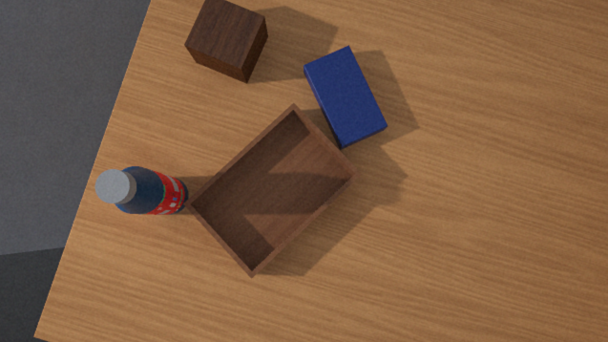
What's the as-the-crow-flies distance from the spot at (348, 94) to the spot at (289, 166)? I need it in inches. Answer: 4.5
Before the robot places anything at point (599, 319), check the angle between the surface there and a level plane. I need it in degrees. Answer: 0
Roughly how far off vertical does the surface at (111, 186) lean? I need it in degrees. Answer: 90
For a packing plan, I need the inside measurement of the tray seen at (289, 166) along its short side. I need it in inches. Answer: 4.2
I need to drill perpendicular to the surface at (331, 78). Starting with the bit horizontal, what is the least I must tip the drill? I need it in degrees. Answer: 90
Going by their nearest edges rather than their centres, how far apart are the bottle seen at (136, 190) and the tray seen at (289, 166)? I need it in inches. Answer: 0.2
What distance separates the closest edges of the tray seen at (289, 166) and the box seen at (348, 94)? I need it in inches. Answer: 0.3
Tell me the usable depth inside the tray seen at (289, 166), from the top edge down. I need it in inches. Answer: 1.0
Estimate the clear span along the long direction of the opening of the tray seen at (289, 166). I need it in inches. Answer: 6.5
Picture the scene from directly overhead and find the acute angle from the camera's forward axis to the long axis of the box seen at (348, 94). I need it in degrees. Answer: 28
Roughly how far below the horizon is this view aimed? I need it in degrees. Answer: 82
